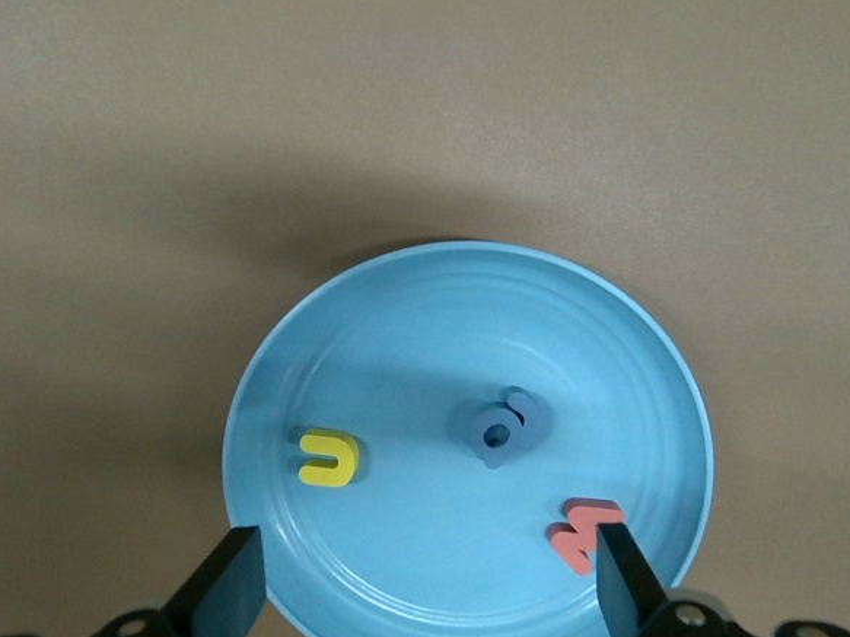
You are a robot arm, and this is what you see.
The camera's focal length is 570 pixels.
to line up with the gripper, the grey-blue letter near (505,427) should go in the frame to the left.
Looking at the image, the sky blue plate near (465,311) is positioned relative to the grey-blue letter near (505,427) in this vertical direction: up.
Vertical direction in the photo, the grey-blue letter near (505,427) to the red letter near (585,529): down.
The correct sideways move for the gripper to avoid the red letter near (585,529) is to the left.
